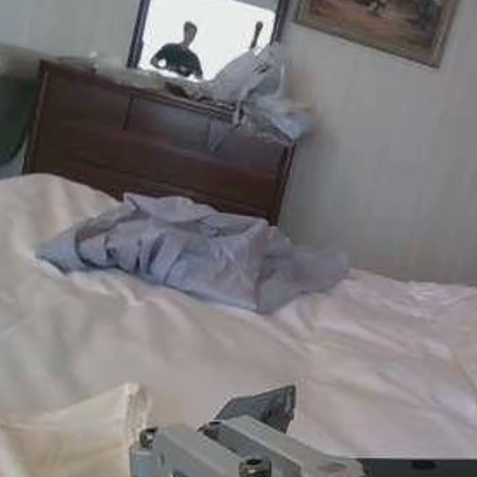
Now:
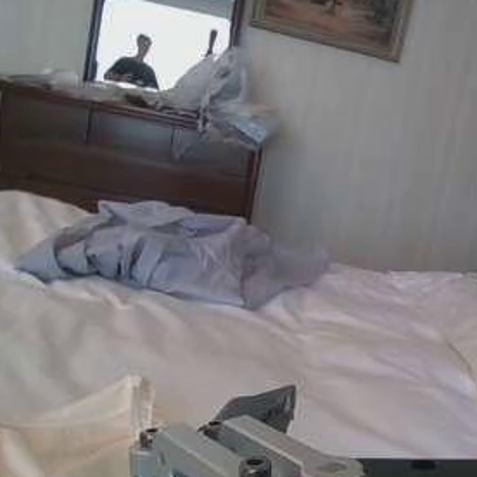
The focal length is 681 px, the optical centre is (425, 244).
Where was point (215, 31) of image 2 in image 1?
[260, 24]
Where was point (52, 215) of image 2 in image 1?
[81, 202]
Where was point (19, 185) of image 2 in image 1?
[56, 167]
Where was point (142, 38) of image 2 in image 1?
[189, 25]
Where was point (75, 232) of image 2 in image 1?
[97, 224]
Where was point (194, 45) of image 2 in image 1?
[239, 36]
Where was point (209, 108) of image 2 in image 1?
[247, 101]
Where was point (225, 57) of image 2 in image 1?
[266, 53]
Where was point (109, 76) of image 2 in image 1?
[154, 62]
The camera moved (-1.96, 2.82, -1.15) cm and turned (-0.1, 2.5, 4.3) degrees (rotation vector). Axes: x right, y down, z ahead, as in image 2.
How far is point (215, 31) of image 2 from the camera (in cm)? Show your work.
Same point in image 1: (260, 24)
Lens distortion: small
With the camera's turn undone = (260, 24) rotated by (0.1, -2.5, -4.3) degrees = (212, 34)
Disparity in x = 212 - 215 = -3 px, too small to triangulate
Depth by eye ≈ 344.6 cm
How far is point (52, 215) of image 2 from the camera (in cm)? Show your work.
Same point in image 1: (81, 202)
Lens distortion: small
With the camera's turn undone = (81, 202) rotated by (0.1, -2.5, -4.3) degrees = (41, 227)
Disparity in y = 227 - 215 = 12 px
Pixels from centre = 227 - 244 = -17 px
Depth = (focal length × move down - pixels from centre × move ahead) / disparity = (681 × 2.82 - (-17) × (-1.15)) / 12 = (1920.42 - 19.55) / 12 = 1900.87 / 12 = 158.4 cm
